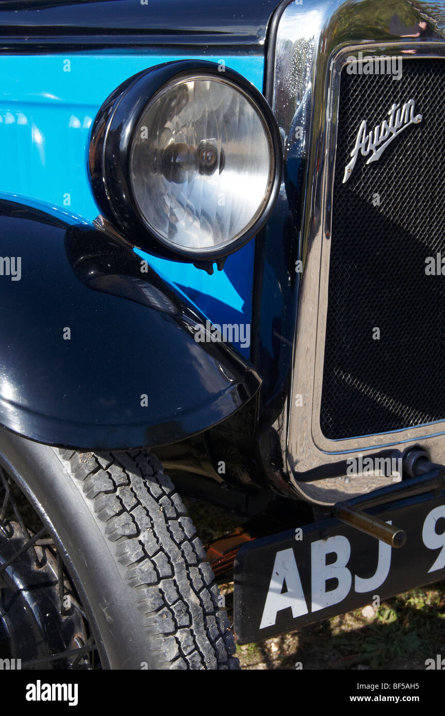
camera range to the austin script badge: 117.7 cm
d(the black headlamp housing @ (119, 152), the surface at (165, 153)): 5.2 cm
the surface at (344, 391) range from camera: 124.7 cm
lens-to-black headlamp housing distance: 104.5 cm
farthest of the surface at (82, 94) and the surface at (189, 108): the surface at (82, 94)
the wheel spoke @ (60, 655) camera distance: 114.4 cm
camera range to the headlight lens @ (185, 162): 108.6 cm
